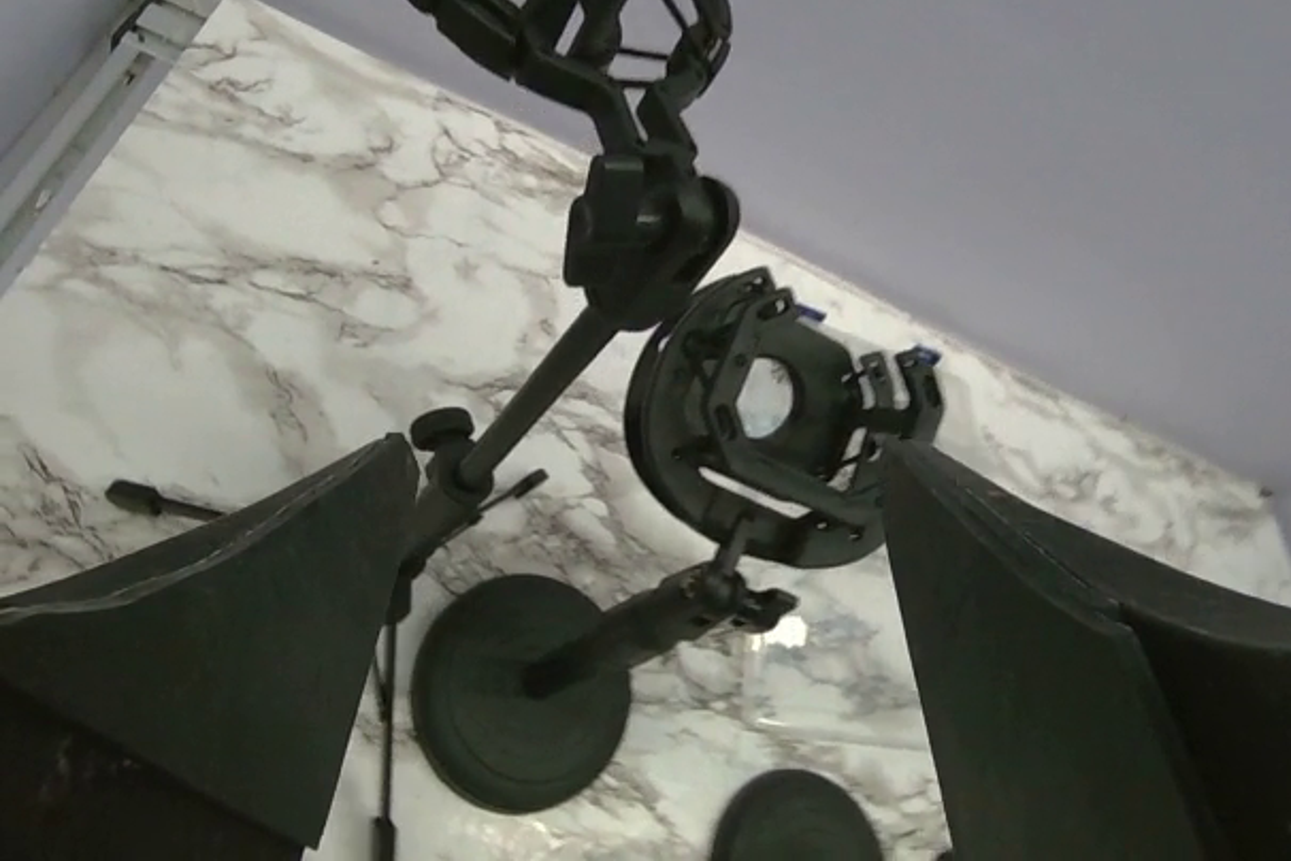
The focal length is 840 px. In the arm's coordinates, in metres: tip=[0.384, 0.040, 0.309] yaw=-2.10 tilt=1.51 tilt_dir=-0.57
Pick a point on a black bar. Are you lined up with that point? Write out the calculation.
Black bar: at (593, 329)
Spot straight below the gripper: (334, 753)
Offset right in the picture ≈ -0.001 m
Offset up in the picture ≈ 0.051 m
Picture right, in the arm's axes = (cos(yaw), sin(yaw)) = (cos(-2.10), sin(-2.10)) = (-0.505, -0.863)
Picture up, in the arm's axes = (-sin(yaw), cos(yaw)) = (0.863, -0.505)
Move = offset right × picture right + offset up × picture up = -0.001 × (-0.505, -0.863) + 0.051 × (0.863, -0.505) = (0.045, -0.025) m
Goal = tip + move = (0.384, 0.040) + (0.045, -0.025) = (0.429, 0.015) m
Distance to move = √(0.045² + (-0.025)²) = 0.051 m
Lined up (within 0.02 m)? 0.051 ≥ 0.02, so no
